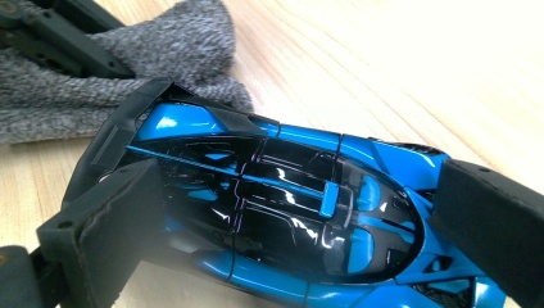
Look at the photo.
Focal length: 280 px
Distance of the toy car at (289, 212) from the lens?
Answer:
3.4 inches
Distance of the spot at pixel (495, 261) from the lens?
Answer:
2.5 inches
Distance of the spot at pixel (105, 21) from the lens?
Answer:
5.0 inches
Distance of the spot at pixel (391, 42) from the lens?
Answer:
6.5 inches
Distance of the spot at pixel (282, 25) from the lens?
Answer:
7.1 inches
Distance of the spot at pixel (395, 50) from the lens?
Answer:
6.4 inches
